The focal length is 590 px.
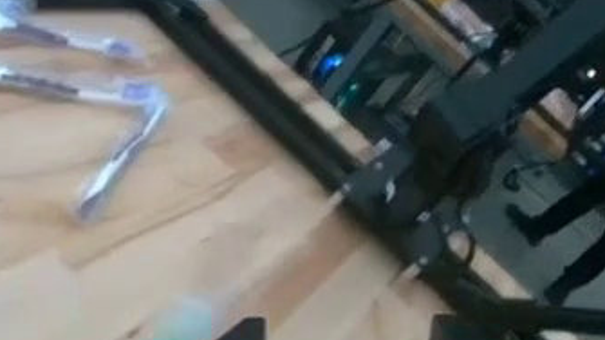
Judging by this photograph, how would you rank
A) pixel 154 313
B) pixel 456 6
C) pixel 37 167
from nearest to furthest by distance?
pixel 154 313
pixel 37 167
pixel 456 6

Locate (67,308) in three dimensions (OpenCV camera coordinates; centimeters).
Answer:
(-13.5, 7.9, 32.8)

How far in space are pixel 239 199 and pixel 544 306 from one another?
321 millimetres

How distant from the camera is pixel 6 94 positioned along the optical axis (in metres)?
0.435

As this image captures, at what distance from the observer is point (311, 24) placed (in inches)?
162.64

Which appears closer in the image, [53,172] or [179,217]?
[53,172]

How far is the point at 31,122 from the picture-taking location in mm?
428

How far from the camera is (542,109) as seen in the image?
71.65 inches

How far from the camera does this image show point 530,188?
3762mm

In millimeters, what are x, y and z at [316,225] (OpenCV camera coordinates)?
(14, 54, 560)

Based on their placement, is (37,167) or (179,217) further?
(179,217)

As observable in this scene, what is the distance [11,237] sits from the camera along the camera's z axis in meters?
0.342

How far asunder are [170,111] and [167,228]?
161 mm

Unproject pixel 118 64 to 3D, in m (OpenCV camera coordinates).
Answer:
(-0.172, -0.097, 0.559)

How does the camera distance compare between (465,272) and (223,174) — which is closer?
(223,174)

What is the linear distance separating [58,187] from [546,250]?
11.330 ft

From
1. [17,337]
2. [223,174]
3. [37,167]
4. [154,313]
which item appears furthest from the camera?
[223,174]

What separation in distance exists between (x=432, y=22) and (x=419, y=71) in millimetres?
1201

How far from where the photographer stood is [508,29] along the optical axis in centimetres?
183.0

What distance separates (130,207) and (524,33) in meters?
1.648

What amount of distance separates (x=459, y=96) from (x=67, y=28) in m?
0.366

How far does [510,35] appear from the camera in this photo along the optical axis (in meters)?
1.832

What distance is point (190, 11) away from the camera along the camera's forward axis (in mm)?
707
